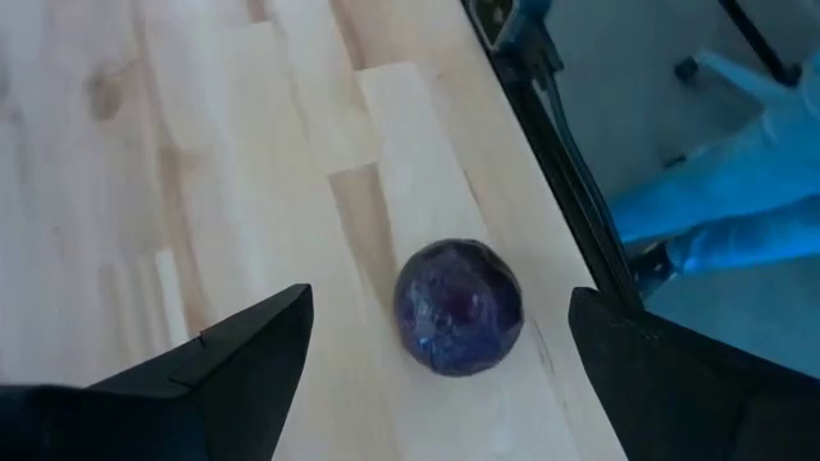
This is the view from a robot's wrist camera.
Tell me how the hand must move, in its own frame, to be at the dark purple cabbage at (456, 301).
right: 0.9 centimetres, down: 3.3 centimetres and forward: 6.3 centimetres
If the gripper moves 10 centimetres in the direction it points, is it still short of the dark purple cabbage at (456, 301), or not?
nope
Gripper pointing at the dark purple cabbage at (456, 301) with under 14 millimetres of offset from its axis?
nope
